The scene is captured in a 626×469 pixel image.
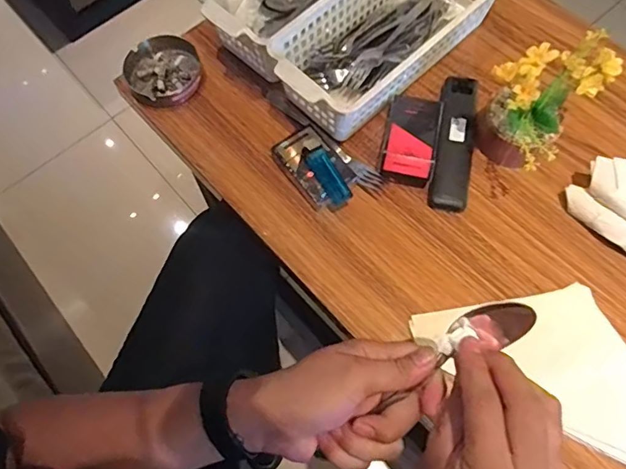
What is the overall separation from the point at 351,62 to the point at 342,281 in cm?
26.4

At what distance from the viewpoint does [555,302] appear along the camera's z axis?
0.49m

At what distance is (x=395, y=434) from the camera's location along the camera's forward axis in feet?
1.06

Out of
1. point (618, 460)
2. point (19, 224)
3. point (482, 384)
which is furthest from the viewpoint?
point (19, 224)

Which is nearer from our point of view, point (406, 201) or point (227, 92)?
point (406, 201)

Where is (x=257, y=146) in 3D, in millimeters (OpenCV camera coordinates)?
(-67, -104, 580)

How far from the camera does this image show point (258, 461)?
79.1 centimetres

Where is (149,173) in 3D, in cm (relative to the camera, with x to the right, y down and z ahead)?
(-43.3, -16.2, 128.0)

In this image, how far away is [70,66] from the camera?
51.94 inches

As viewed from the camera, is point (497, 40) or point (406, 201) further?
point (497, 40)

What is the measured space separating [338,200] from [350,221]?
2.7 cm

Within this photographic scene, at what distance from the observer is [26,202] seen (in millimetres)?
1118

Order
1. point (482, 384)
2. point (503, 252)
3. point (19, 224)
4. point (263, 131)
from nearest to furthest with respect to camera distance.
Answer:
point (482, 384) < point (503, 252) < point (263, 131) < point (19, 224)

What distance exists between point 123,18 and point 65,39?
16.1cm

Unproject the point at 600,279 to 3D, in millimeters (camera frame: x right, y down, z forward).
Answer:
(293, 46, 507)

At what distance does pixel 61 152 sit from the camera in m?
1.13

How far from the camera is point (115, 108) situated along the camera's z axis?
1.17 meters

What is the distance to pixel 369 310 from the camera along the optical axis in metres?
0.50

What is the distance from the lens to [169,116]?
0.59 m

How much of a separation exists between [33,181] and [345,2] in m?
0.89

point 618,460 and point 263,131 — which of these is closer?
point 618,460

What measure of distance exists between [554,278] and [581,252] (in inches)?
1.62

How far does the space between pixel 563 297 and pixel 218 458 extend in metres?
0.36
